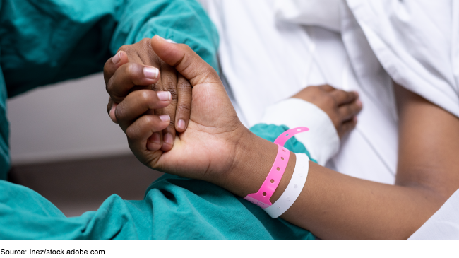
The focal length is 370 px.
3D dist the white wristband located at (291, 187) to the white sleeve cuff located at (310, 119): 12.2 cm
